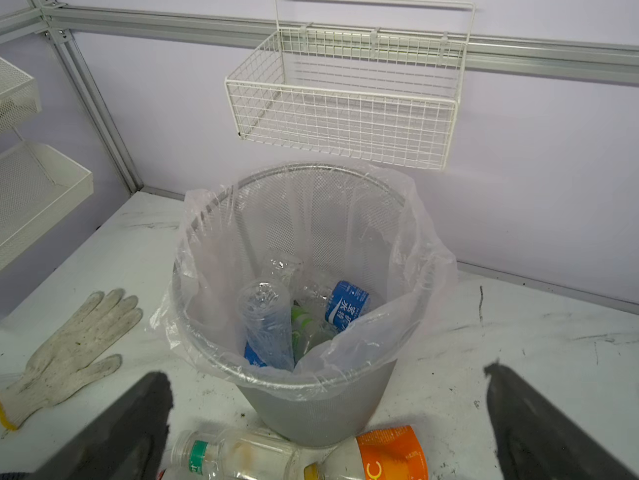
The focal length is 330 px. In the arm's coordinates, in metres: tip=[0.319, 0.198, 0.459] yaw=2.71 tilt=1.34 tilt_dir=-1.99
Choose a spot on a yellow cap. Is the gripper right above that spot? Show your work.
Yellow cap: pixel (311, 472)
Where the gripper would land: below the image
Gap right in the image ≈ -0.037 m
Gap up in the image ≈ 0.068 m
Image right, in the arm's axes = (cos(yaw), sin(yaw)) = (cos(2.71), sin(2.71)) = (-0.908, 0.418)
Image up, in the arm's axes = (-sin(yaw), cos(yaw)) = (-0.418, -0.908)
Move = gap right × image right + gap up × image up = -0.037 × (-0.908, 0.418) + 0.068 × (-0.418, -0.908) = (0.005, -0.077) m
Target = tip + move = (0.319, 0.198) + (0.005, -0.077) = (0.324, 0.121) m
Length of the move = √(0.005² + (-0.077)²) = 0.077 m
Lined up (within 0.02 m)? 0.077 ≥ 0.02, so no
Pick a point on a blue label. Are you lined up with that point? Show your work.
Blue label: pixel (347, 302)
Where the gripper would land: below the image
Gap right in the image ≈ 0.019 m
Gap up in the image ≈ 0.229 m
Image right, in the arm's axes = (cos(yaw), sin(yaw)) = (cos(2.71), sin(2.71)) = (-0.908, 0.418)
Image up, in the arm's axes = (-sin(yaw), cos(yaw)) = (-0.418, -0.908)
Move = gap right × image right + gap up × image up = 0.019 × (-0.908, 0.418) + 0.229 × (-0.418, -0.908) = (-0.113, -0.200) m
Target = tip + move = (0.319, 0.198) + (-0.113, -0.200) = (0.206, -0.002) m
Length of the move = √((-0.113)² + (-0.200)²) = 0.230 m
Lined up (within 0.02 m)? 0.230 ≥ 0.02, so no
